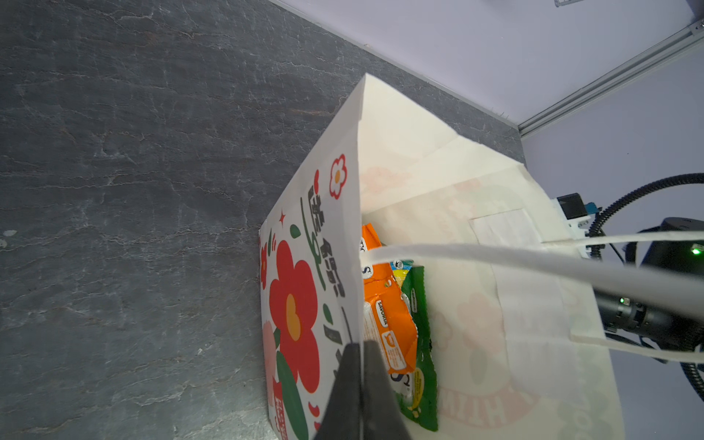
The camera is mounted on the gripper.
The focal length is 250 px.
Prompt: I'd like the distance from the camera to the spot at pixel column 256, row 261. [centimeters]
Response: 31.1cm

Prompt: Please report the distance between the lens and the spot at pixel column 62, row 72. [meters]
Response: 0.266m

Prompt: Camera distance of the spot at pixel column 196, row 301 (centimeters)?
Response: 27.2cm

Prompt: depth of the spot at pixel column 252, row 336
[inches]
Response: 11.4in

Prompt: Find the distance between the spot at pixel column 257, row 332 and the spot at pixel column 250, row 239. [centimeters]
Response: 10.4cm

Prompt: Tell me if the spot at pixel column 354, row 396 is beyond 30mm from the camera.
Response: yes

